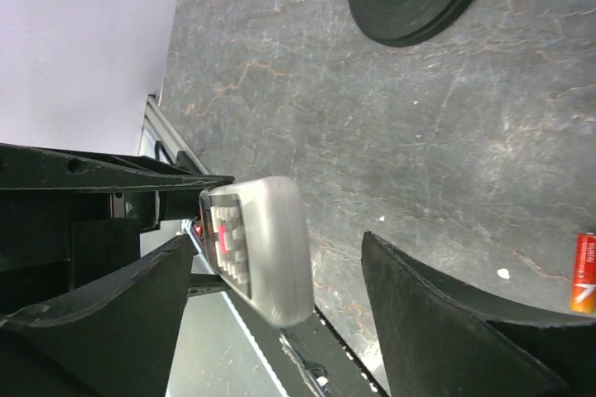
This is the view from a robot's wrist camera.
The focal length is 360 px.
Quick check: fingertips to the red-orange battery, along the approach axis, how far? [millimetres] 15 mm
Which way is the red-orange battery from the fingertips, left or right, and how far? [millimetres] 167 mm right
